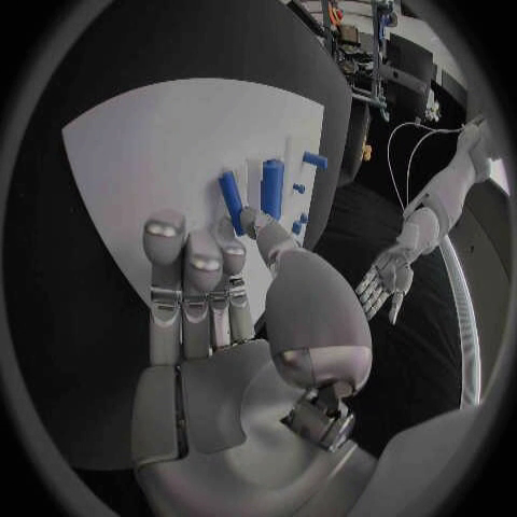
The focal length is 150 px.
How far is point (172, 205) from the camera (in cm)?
10.5
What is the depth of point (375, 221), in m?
1.770
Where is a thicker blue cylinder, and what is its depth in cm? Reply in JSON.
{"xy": [270, 186], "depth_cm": 15.5}
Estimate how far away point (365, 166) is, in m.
2.489
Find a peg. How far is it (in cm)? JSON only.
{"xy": [232, 200], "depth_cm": 12.7}
